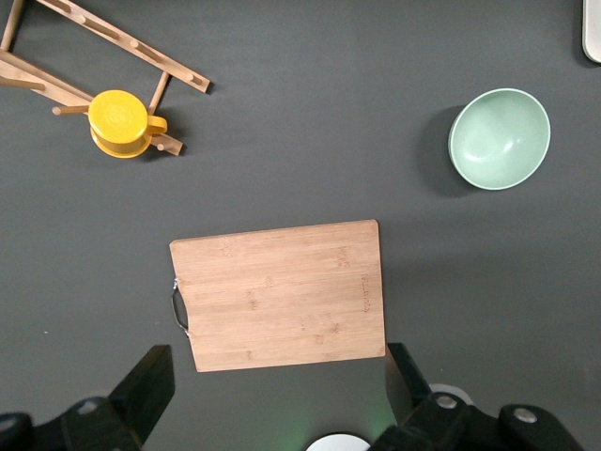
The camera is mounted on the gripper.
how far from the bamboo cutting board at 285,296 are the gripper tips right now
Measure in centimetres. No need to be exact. 44
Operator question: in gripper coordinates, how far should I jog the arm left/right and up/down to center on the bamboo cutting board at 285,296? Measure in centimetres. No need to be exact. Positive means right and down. [-2, 9]
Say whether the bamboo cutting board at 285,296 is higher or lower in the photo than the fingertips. higher
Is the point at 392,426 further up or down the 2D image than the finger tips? down
